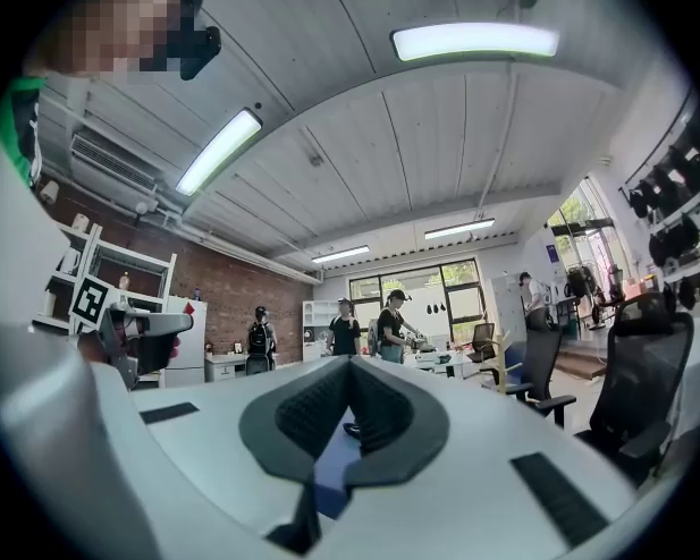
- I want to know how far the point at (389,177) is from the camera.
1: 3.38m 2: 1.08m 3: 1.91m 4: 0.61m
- 3
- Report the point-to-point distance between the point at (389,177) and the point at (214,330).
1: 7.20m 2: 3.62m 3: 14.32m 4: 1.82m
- 2
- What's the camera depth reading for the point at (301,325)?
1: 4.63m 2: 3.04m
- 1
